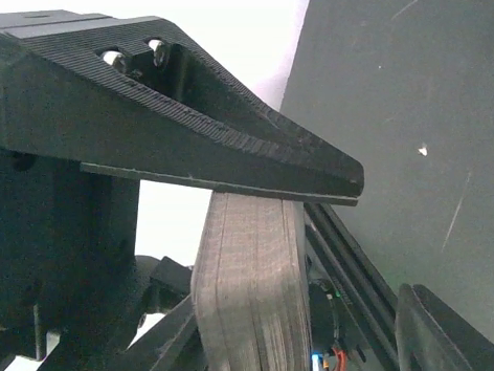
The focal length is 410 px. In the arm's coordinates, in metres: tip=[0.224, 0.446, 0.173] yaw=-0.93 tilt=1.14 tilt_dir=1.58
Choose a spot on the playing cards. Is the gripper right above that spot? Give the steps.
Playing cards: pixel (253, 308)
Where the gripper would land: right of the image
Gap right in the image ~ 0.018 m, ignoring height (the point only appears left of the landing spot because of the viewpoint)
Gap up in the image ~ 0.005 m
Image right, in the arm's axes = (cos(yaw), sin(yaw)) = (cos(-0.93), sin(-0.93)) = (0.598, -0.802)
Image up, in the arm's axes = (-sin(yaw), cos(yaw)) = (0.802, 0.598)
Move = gap right * image right + gap up * image up = 0.018 * (0.598, -0.802) + 0.005 * (0.802, 0.598) = (0.015, -0.011) m
Target = tip + move = (0.224, 0.446) + (0.015, -0.011) = (0.239, 0.435) m
Length of the move = sqrt(0.015**2 + (-0.011)**2) = 0.019 m
Lined up (within 0.02 m)? 0.019 < 0.02, so yes
